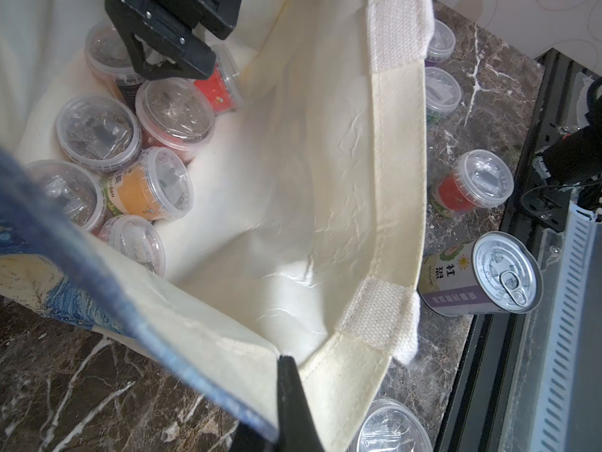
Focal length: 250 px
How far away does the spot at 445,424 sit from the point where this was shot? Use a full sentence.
The range from the camera to the spot at 445,424 is 28.9 cm.
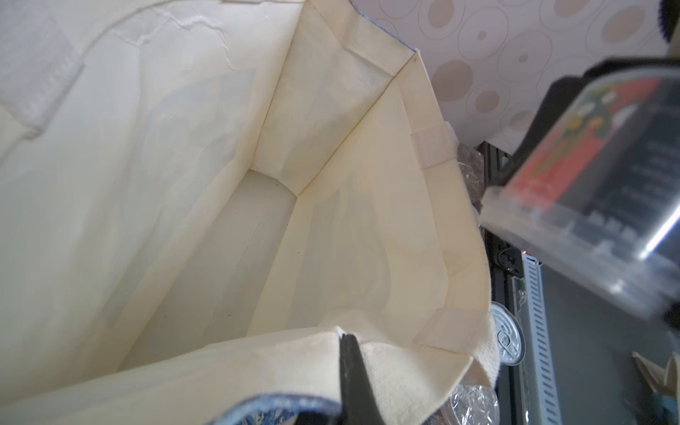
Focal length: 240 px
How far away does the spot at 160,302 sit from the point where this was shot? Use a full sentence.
The range from the camera to the spot at 160,302 is 27.8 cm.
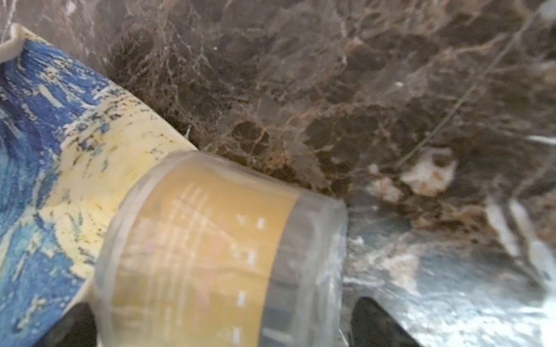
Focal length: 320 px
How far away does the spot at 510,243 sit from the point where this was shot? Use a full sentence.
The range from the camera to the spot at 510,243 is 11.0 cm.
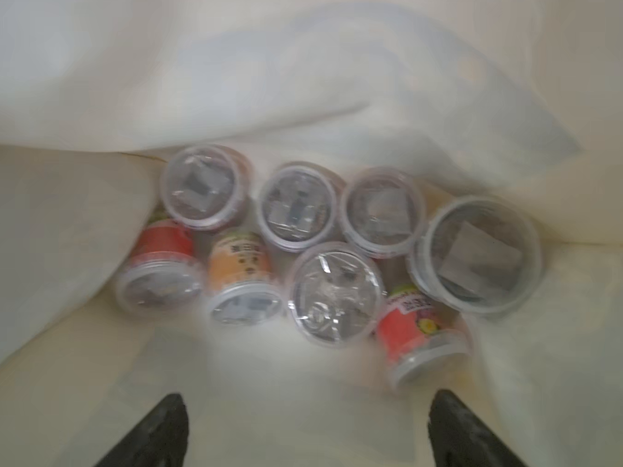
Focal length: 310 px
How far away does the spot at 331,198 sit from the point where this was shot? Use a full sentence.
The range from the camera to the spot at 331,198 is 25.6 cm.
